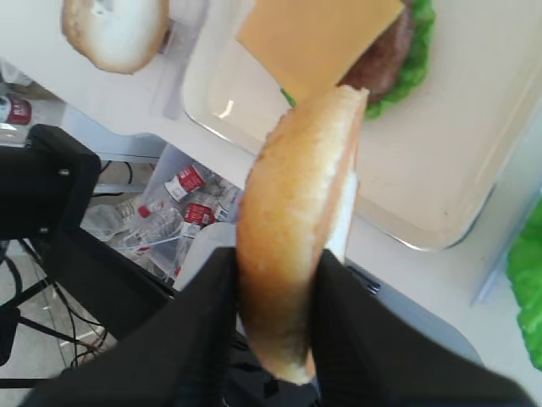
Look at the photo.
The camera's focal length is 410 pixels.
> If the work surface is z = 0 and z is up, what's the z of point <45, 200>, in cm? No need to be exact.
3 cm
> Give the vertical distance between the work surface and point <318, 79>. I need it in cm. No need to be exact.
4 cm
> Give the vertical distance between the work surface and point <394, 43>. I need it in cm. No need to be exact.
3 cm
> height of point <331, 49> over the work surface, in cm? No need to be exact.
4 cm
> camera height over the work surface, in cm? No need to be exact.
30 cm
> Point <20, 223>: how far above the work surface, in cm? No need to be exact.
5 cm
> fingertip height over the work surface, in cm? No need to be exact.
20 cm
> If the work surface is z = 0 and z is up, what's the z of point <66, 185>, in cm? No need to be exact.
2 cm
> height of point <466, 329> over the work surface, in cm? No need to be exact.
0 cm
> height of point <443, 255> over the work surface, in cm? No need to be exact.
0 cm
